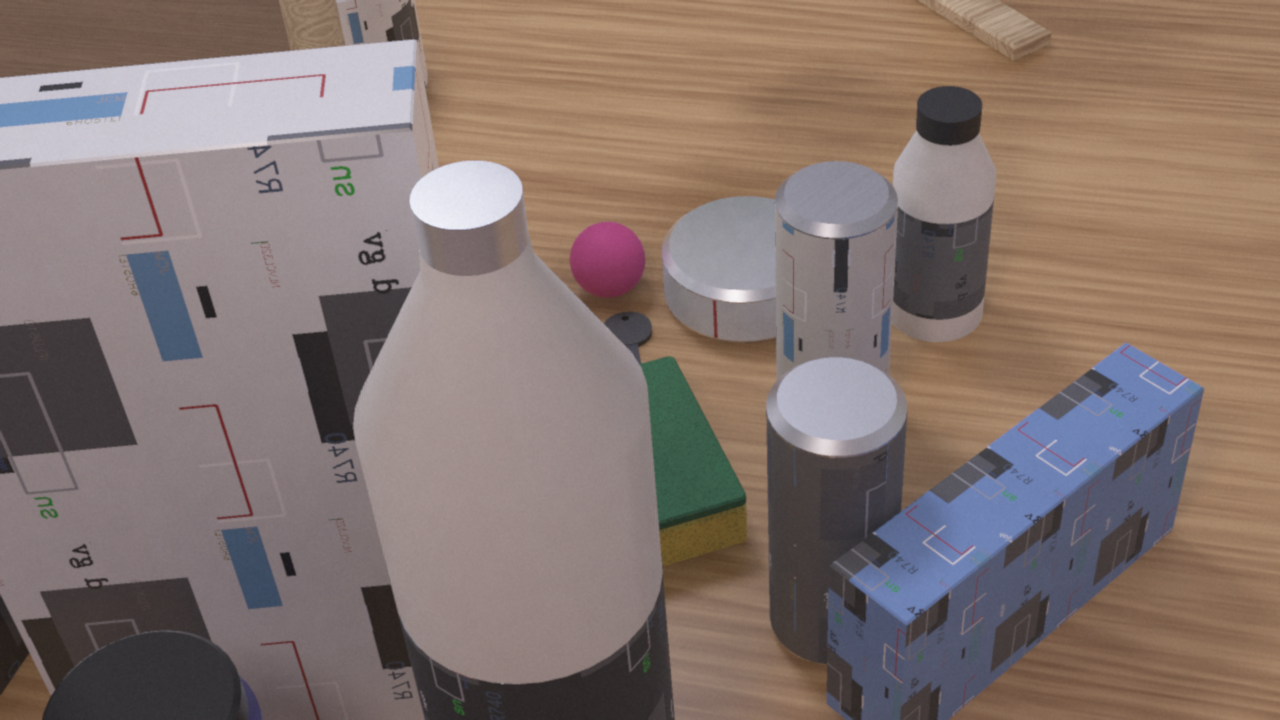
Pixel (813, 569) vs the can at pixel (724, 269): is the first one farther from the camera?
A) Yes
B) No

B

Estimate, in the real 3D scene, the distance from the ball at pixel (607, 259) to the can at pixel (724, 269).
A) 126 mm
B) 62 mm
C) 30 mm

B

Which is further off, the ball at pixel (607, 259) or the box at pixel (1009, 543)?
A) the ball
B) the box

A

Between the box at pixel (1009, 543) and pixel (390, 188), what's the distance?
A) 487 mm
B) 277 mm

B

